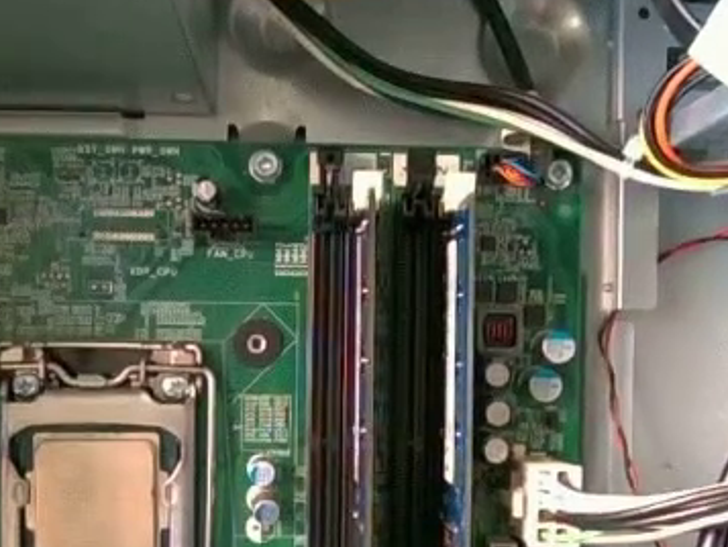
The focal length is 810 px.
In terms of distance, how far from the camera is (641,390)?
0.721 feet

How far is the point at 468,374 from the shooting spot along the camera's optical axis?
17.9 centimetres

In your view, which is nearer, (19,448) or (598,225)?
(19,448)

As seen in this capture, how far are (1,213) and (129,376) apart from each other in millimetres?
51

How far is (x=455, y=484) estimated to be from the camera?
17.9cm

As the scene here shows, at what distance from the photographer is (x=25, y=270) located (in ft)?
0.640

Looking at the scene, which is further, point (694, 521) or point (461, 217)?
point (461, 217)

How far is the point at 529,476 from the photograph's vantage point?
0.588ft

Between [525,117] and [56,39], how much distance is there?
108 millimetres

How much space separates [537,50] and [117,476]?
15.4 centimetres

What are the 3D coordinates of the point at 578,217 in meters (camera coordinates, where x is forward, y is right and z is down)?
(0.208, 0.053, -0.014)

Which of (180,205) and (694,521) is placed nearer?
(694,521)

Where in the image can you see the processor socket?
(96,503)

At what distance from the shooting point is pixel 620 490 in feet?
0.688

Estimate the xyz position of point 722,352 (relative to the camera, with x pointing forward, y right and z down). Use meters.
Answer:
(0.224, 0.098, 0.022)

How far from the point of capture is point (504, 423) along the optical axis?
193mm

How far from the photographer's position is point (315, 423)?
193mm

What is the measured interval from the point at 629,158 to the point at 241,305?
0.321 ft
